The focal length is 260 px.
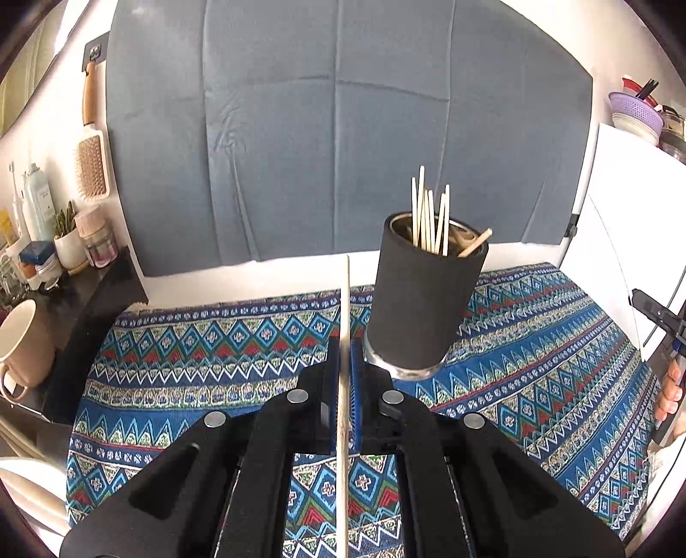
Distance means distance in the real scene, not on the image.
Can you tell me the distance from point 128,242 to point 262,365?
359mm

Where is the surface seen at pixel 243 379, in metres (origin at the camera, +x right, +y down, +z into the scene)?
(-0.114, 0.115, 0.277)

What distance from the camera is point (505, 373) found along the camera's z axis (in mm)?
295

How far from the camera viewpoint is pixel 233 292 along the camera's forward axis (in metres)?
0.479

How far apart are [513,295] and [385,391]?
48.5cm

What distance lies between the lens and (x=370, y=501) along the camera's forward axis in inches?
6.85

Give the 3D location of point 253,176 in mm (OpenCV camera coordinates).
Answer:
(-139, -164, 376)

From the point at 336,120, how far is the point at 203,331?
36.5 cm

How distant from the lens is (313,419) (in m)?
0.075

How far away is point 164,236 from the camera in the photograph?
39.0cm

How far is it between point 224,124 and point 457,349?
470 mm

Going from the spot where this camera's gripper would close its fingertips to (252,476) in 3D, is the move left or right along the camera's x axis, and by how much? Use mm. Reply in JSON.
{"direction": "left", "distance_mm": 21}

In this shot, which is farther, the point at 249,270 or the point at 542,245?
the point at 542,245

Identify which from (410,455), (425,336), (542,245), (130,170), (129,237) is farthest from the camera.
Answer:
(542,245)

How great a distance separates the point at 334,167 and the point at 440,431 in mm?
405

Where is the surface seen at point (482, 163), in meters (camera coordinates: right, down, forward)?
(0.291, -0.241, 0.448)

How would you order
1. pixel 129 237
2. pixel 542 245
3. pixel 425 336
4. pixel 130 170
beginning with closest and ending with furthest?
pixel 425 336 < pixel 130 170 < pixel 129 237 < pixel 542 245

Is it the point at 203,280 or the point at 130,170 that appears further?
the point at 203,280

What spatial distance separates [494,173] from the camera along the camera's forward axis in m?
0.468

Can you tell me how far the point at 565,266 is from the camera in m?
0.712

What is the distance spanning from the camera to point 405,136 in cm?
39.0

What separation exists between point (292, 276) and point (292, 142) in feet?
0.807

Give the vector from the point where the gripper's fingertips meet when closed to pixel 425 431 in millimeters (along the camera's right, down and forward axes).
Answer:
(24, 8, -67)

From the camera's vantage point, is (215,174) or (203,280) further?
(203,280)

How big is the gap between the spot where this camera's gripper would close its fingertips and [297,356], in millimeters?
197

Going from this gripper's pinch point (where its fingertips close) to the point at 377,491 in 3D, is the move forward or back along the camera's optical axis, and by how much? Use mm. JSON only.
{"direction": "forward", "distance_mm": 52}

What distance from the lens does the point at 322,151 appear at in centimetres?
37.9
